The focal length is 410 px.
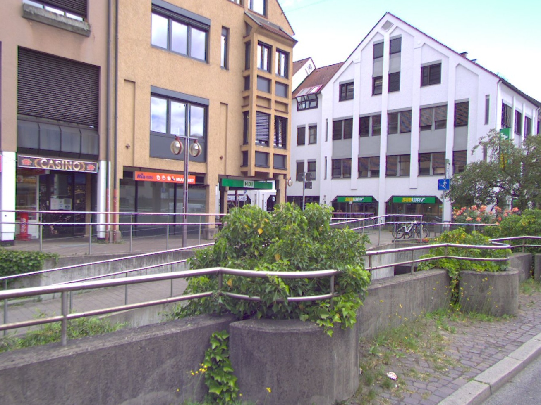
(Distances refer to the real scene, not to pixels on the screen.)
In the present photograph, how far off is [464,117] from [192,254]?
121ft

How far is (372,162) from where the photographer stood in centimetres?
3517

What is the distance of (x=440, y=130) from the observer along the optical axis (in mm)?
31977

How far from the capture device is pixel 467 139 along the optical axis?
3086 centimetres

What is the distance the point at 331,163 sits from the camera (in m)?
37.5

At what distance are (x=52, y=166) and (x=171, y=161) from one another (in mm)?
4913

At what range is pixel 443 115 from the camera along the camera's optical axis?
31.9 m

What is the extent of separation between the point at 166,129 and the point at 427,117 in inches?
890

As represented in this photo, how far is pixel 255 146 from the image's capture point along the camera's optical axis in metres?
19.7

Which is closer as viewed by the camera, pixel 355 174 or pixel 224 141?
pixel 224 141

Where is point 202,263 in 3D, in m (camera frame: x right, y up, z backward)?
(-0.65, -0.56, -3.88)

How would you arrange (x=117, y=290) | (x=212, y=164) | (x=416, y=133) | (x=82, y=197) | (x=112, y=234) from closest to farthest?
1. (x=117, y=290)
2. (x=112, y=234)
3. (x=82, y=197)
4. (x=212, y=164)
5. (x=416, y=133)

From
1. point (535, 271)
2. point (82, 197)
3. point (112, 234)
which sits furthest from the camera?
point (82, 197)

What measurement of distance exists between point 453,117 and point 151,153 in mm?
23559

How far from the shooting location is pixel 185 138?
17710 millimetres

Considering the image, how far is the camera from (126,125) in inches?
619

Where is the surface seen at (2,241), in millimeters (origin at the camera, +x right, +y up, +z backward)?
(-8698, -1218, -12504)

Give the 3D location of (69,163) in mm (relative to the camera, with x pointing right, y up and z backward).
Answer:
(-7188, 1351, -14096)

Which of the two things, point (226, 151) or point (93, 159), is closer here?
point (93, 159)

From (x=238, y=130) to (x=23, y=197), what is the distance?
33.5ft

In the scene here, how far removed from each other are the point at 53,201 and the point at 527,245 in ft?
51.9

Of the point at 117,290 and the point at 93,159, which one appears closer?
the point at 117,290

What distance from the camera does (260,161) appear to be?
2014 centimetres
